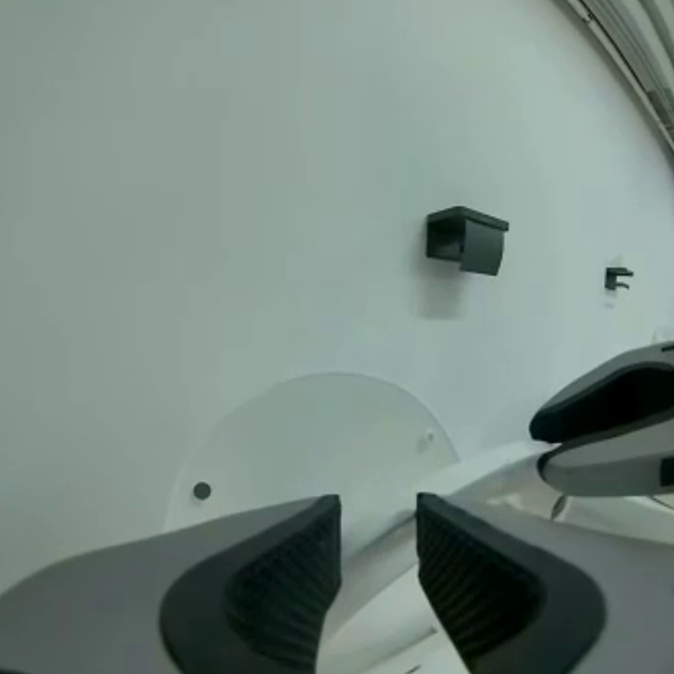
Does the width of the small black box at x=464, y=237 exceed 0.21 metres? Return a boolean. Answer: False
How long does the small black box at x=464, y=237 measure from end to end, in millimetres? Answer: 185 millimetres.
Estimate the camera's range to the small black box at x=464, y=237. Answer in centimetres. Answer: 60.3 centimetres.
